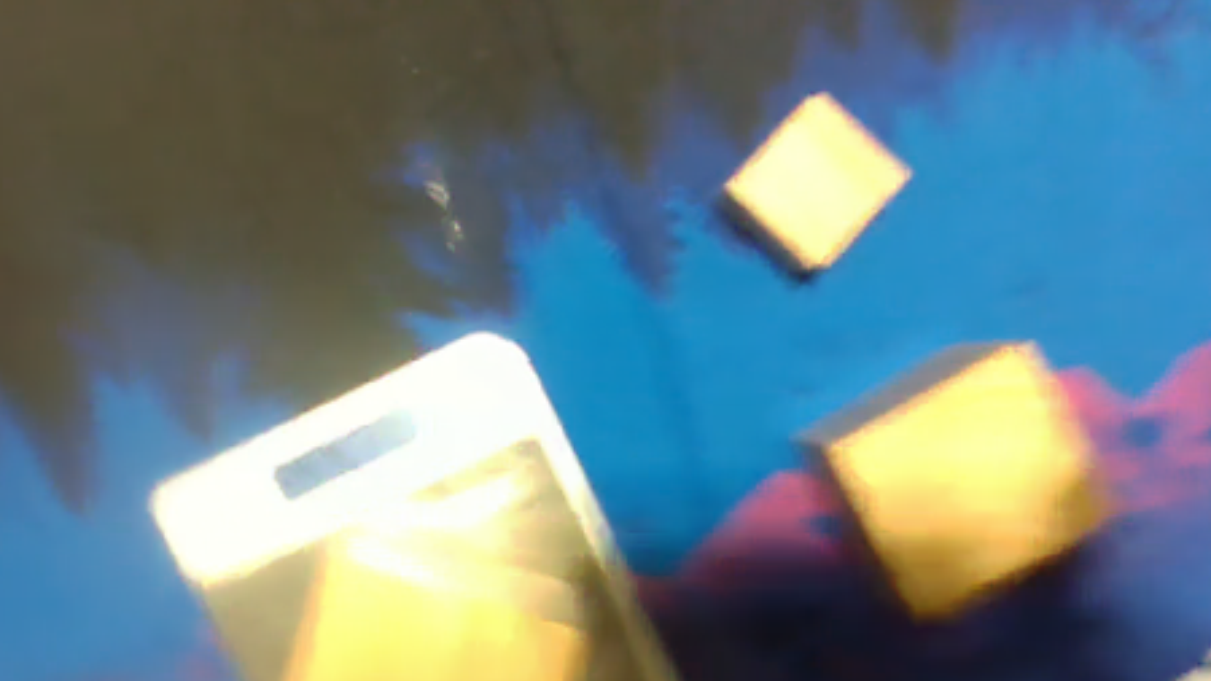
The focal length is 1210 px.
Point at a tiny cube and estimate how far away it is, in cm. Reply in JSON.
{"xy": [816, 178], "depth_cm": 29.6}
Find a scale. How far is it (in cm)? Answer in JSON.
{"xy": [343, 458], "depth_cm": 32.6}
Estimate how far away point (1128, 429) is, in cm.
33.3
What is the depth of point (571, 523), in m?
0.325
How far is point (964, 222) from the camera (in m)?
0.327
